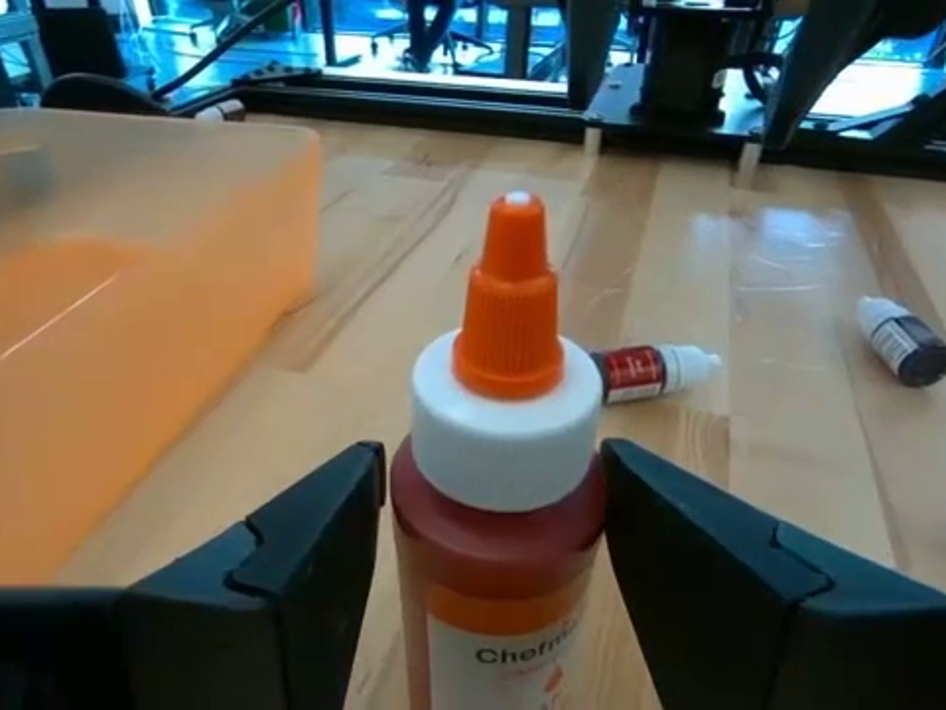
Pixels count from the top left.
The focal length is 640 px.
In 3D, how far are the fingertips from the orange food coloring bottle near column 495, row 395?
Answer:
From the fingertips, the distance to the orange food coloring bottle near column 495, row 395 comes to 1.2 in.
